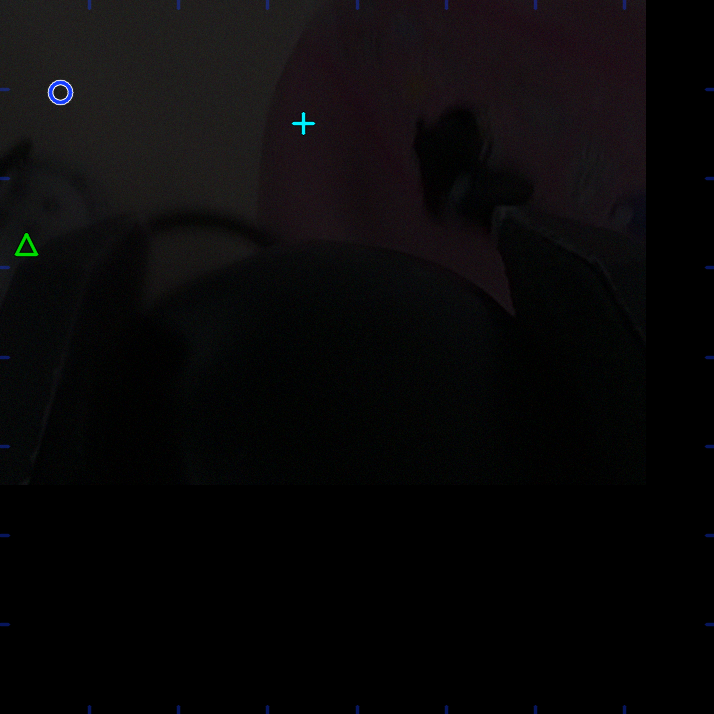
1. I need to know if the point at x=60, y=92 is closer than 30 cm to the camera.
Nope
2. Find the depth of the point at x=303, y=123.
25.4 cm
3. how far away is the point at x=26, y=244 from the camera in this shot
26.1 cm
